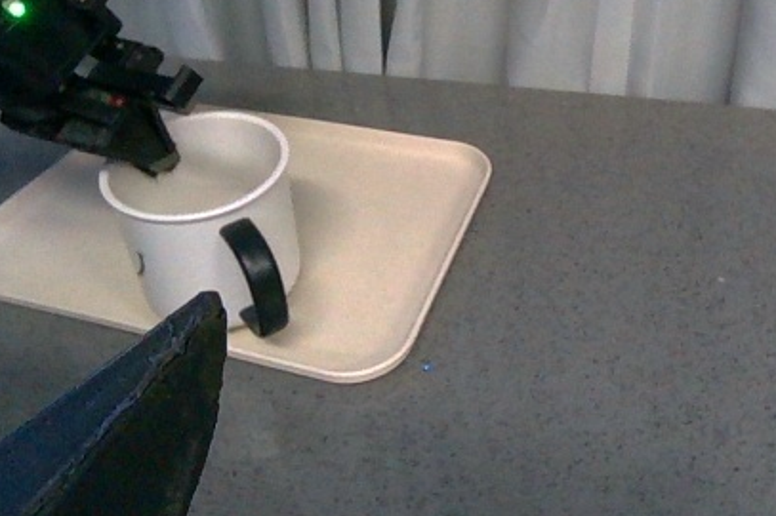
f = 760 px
Is the mug at 208,225 within a radius of 400 millimetres around the gripper fingertips? -> Yes.
